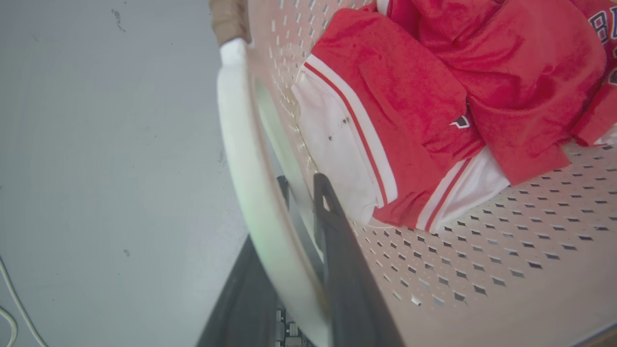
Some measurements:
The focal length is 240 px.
A string stretched from the spot at (358, 207) to the spot at (498, 138) would measure 12.5 cm.
The spot at (146, 36) has a depth from the camera of 24.2 cm.
The spot at (423, 93) and the spot at (395, 225) differ in depth, and the closer of them is the spot at (423, 93).
Depth comparison of the spot at (115, 181) and the spot at (498, 138): the farther is the spot at (115, 181).
The estimated depth of the spot at (358, 207) from the camera is 21.8 cm.
